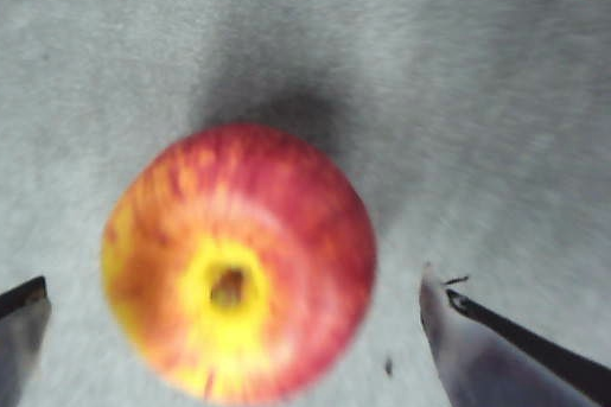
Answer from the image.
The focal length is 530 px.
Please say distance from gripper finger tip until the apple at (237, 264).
1.1 centimeters.
